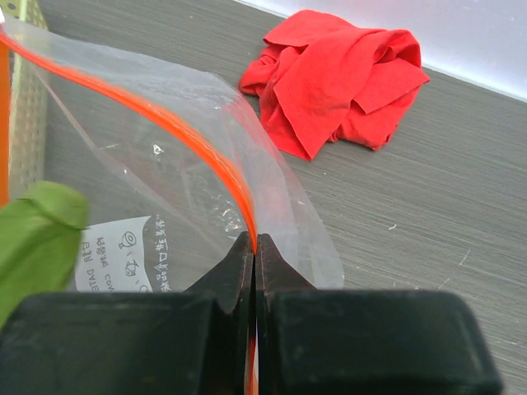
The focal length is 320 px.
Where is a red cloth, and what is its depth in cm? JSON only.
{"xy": [332, 80], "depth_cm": 35.6}
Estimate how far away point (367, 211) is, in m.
0.385
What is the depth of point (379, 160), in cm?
42.2
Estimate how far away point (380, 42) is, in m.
0.355
